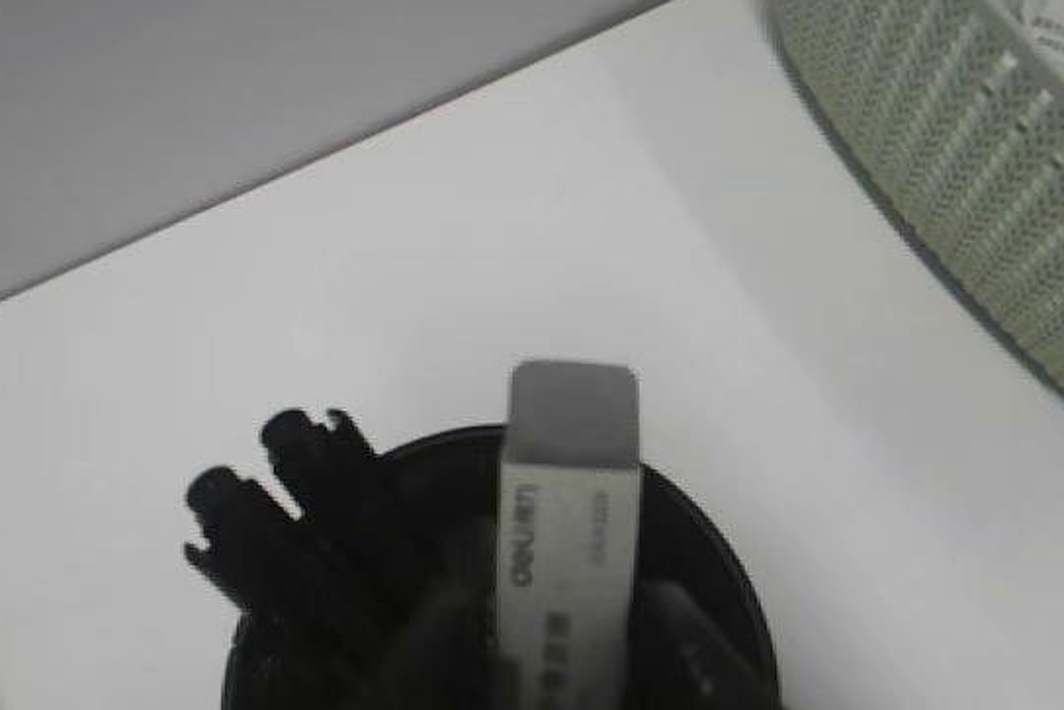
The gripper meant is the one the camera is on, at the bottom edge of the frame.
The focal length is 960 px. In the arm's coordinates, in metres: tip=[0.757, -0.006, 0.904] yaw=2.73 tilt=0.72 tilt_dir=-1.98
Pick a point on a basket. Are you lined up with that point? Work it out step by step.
Basket: at (1010, 177)
Spot straight below the gripper: (556, 680)
Gap right in the picture ~ 0.105 m
Gap up in the picture ~ 0.117 m
Picture right, in the arm's axes = (cos(yaw), sin(yaw)) = (cos(2.73), sin(2.73)) = (-0.916, 0.400)
Picture up, in the arm's axes = (-sin(yaw), cos(yaw)) = (-0.400, -0.916)
Move = gap right * picture right + gap up * picture up = 0.105 * (-0.916, 0.400) + 0.117 * (-0.400, -0.916) = (-0.143, -0.065) m
Goal = tip + move = (0.757, -0.006) + (-0.143, -0.065) = (0.614, -0.071) m
Length of the move = sqrt((-0.143)**2 + (-0.065)**2) = 0.157 m
Lined up (within 0.02 m)? 0.157 >= 0.02, so no
